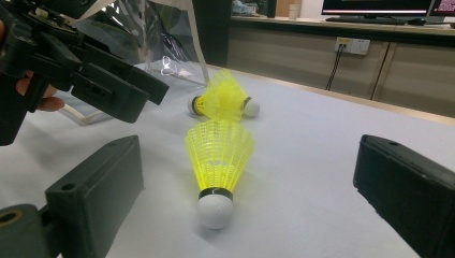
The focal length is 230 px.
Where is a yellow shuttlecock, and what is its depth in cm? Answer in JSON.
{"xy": [218, 140], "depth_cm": 19.9}
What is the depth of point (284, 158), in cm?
25.9
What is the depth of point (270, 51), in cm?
177.3
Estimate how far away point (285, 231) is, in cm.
17.4
